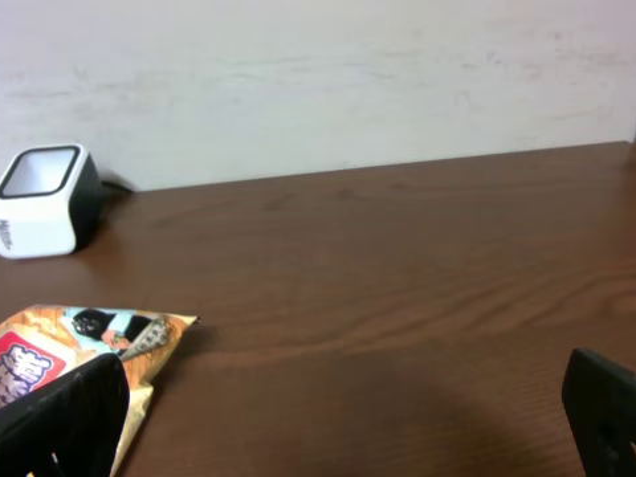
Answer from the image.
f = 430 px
Give me the range from the camera to pixel (61, 160). Roughly is fine.
49 cm.
Tell me how far into the scene pixel (149, 294) sits, measured from the camera. Roughly is fine.
40 cm.
what's the real distance pixel (435, 335) to pixel (61, 160)
Roughly is fine.
44 cm.
How far from the camera would you say pixel (64, 212) is? Roughly is fine.
44 cm.
Find the depth of pixel (220, 312). Roughly is fine.
37 cm.
